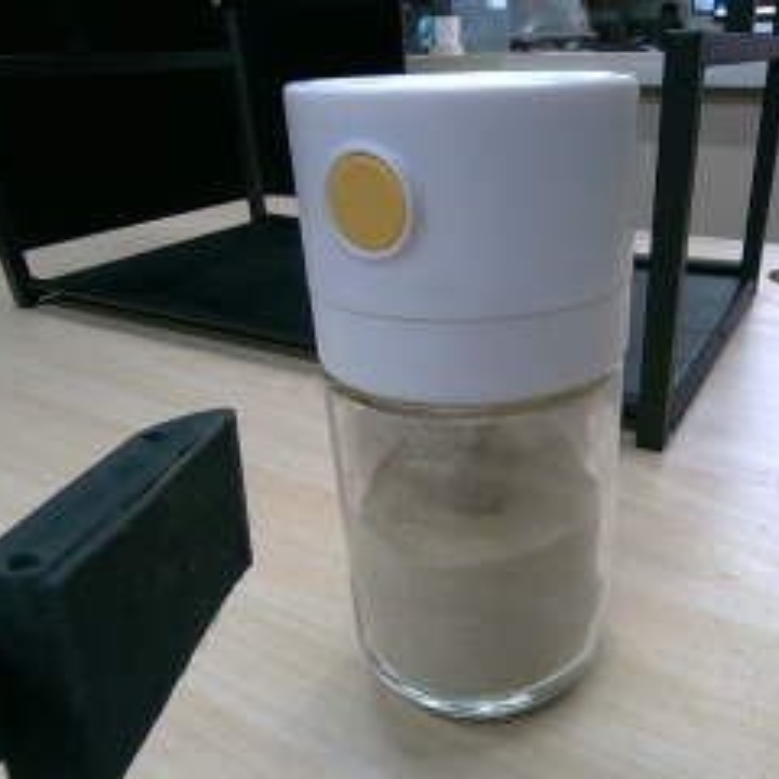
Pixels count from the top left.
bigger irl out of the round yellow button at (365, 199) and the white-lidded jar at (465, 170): the white-lidded jar
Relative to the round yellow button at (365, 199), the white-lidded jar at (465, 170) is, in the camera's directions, 0.015m to the right, 0.003m up and 0.005m back.
